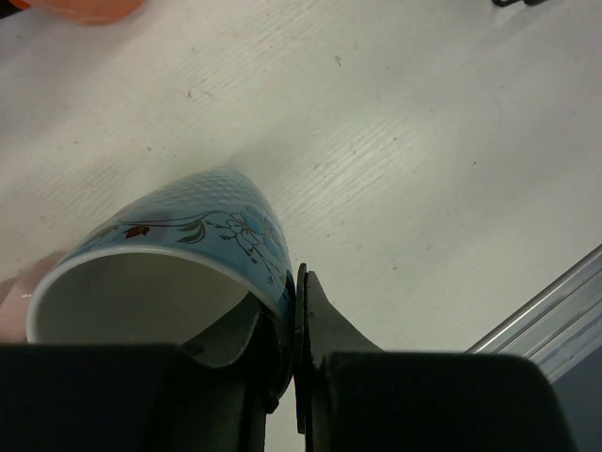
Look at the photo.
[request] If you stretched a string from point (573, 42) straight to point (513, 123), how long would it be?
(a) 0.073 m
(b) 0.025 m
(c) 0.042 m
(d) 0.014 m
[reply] a
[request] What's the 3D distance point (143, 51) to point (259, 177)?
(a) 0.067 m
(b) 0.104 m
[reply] b
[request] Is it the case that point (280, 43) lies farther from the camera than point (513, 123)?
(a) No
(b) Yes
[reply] a
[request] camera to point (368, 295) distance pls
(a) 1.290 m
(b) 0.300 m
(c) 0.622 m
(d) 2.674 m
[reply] b
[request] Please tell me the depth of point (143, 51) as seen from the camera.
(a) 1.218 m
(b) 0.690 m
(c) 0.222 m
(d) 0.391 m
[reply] c
